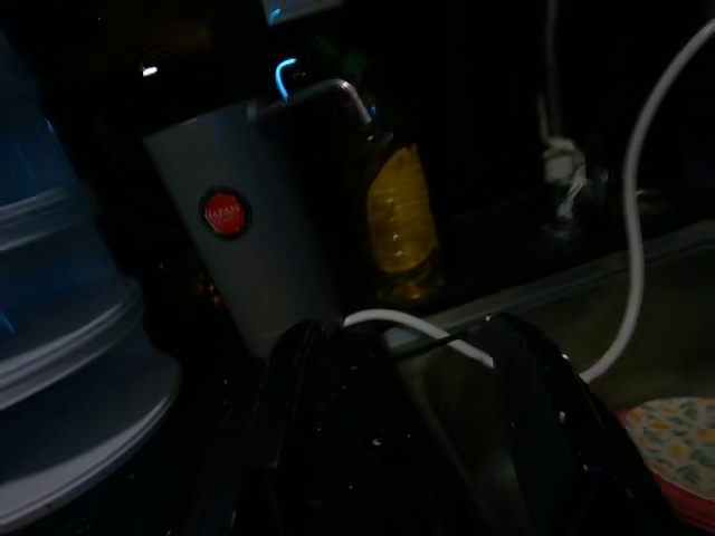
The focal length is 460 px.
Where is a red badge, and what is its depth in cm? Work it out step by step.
Location: (225, 211)
Edge pixels: (211, 192), (240, 235)
Apparent size = √((240 − 211)² + (235 − 192)²) = 52 px
Actual size ≈ 4.2 cm
Distance = focal length × actual size ÷ apparent size = 460 × 4.2 ÷ 52 = 37.2 cm
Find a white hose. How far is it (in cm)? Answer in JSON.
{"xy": [604, 363], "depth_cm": 46.6}
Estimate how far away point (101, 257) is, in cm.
42.6
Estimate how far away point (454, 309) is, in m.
0.482
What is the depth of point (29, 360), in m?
0.315
